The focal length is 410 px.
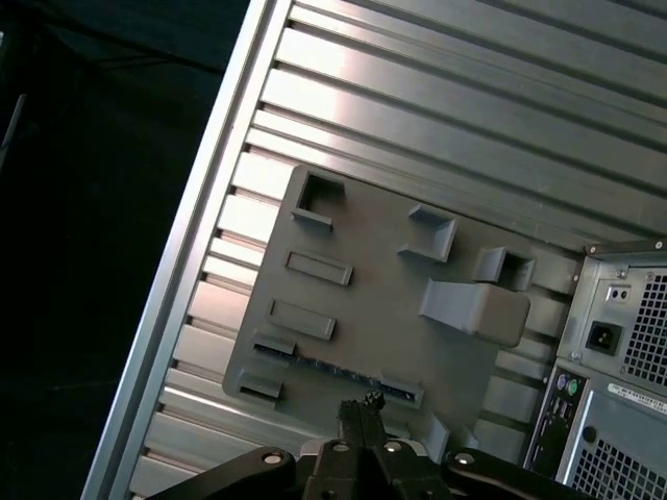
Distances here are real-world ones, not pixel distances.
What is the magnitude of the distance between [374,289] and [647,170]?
271mm

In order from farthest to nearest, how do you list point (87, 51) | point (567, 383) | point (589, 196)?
point (87, 51) > point (589, 196) > point (567, 383)

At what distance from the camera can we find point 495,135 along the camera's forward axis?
36.8 cm

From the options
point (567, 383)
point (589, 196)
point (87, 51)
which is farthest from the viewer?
point (87, 51)

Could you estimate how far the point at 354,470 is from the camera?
10.0 cm

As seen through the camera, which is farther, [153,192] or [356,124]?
[153,192]

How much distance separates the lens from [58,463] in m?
1.137

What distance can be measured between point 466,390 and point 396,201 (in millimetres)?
174

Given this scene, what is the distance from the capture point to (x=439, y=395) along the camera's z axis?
13.93 inches

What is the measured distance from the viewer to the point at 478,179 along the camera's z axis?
0.367 metres

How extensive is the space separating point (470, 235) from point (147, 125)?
3.641 ft

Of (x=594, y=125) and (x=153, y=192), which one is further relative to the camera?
(x=153, y=192)

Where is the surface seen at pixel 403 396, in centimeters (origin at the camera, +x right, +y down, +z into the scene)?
(5.8, 11.3, 33.1)

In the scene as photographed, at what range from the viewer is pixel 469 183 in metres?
0.367

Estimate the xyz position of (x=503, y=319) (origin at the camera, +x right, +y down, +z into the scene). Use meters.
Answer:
(0.091, 0.034, 0.217)

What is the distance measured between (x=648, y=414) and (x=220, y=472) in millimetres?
269

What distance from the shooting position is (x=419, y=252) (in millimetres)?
318

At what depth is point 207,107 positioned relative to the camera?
3.884 ft

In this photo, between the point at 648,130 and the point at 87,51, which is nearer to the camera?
the point at 648,130

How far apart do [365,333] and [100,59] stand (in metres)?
1.195

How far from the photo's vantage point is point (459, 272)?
358mm

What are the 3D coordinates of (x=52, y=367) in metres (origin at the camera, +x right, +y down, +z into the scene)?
(-0.785, 0.314, 1.148)

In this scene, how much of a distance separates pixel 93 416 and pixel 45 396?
0.146 m
